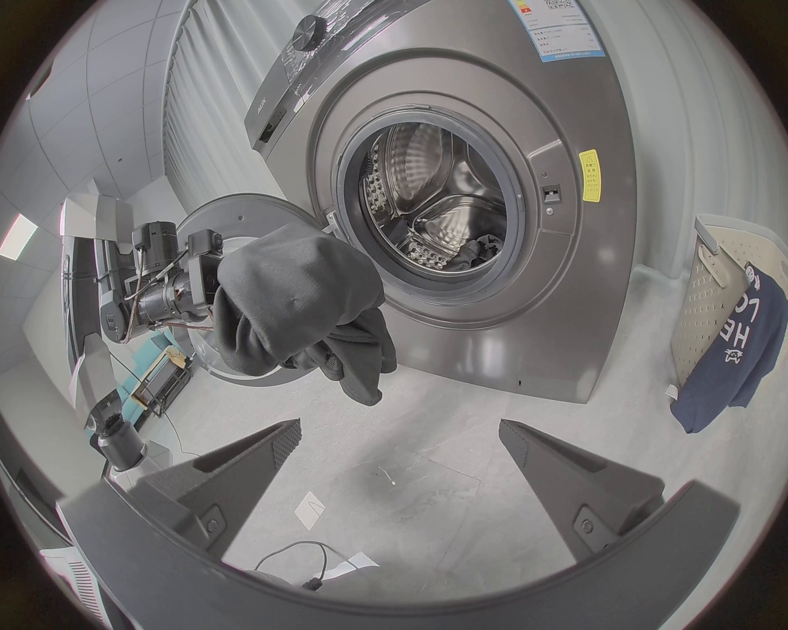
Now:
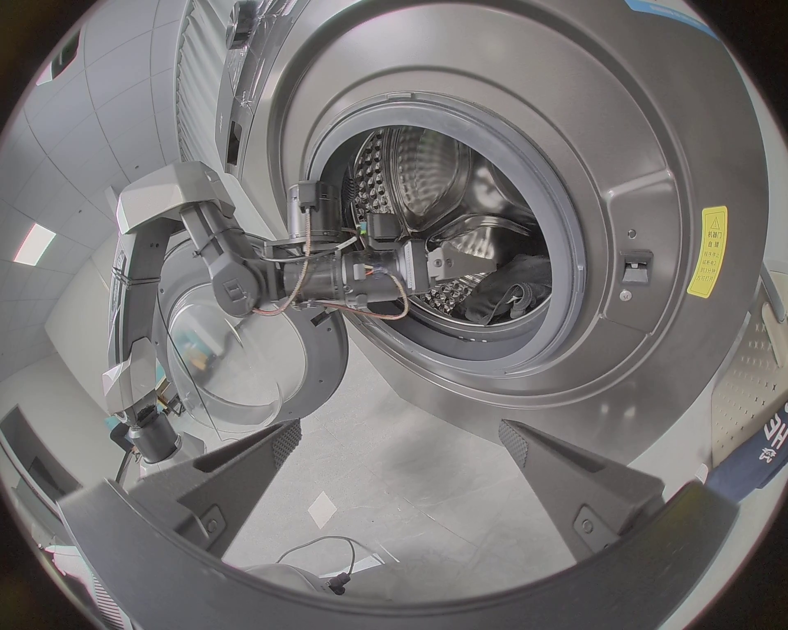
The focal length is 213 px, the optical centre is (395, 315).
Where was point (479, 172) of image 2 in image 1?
[459, 165]
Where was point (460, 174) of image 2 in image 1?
[443, 166]
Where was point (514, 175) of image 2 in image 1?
[479, 149]
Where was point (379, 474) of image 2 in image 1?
[377, 431]
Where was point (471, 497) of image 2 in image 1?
[467, 437]
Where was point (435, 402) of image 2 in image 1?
[427, 352]
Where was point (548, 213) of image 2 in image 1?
[498, 168]
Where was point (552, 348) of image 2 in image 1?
[513, 259]
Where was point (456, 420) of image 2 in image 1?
[446, 370]
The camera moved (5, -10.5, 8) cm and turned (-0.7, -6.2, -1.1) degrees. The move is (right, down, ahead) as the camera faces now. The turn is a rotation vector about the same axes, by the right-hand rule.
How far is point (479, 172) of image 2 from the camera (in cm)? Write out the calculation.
Same point in image 1: (459, 165)
Lens distortion: too large to triangulate
Depth ≈ 33.2 cm
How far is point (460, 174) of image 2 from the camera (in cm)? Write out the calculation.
Same point in image 1: (443, 166)
Lens distortion: too large to triangulate
Depth ≈ 36.0 cm
